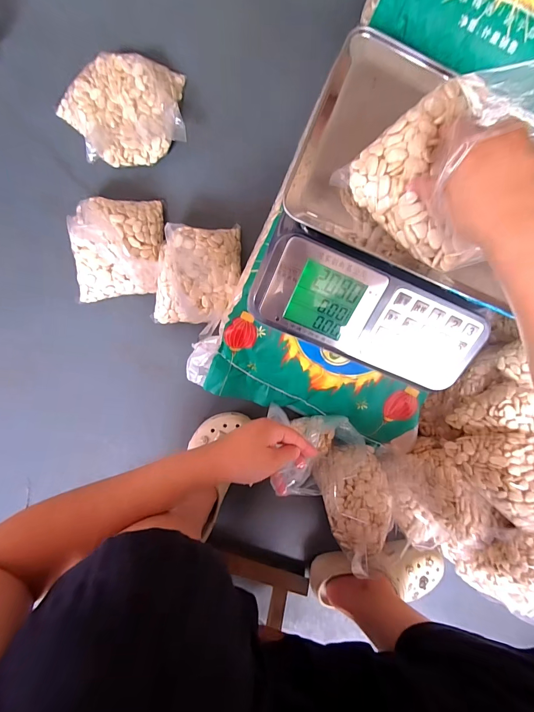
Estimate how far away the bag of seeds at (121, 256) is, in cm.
56.5
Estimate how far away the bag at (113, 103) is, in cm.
56.0
